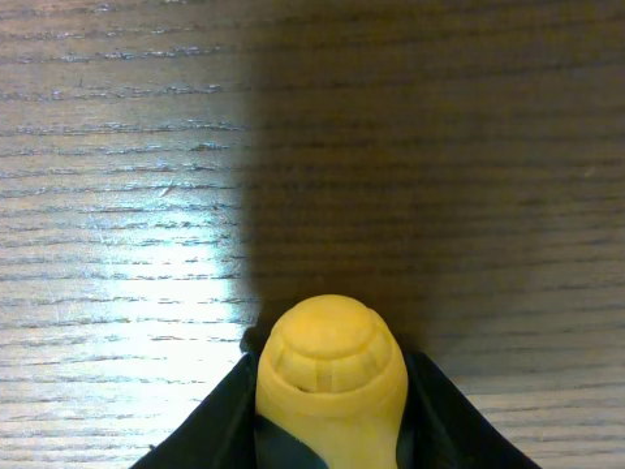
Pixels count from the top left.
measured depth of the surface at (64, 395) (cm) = 10
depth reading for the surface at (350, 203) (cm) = 8
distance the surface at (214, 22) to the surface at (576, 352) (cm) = 10
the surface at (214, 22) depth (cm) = 7
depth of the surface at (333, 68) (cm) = 7
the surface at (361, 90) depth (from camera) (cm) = 7
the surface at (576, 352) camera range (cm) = 9
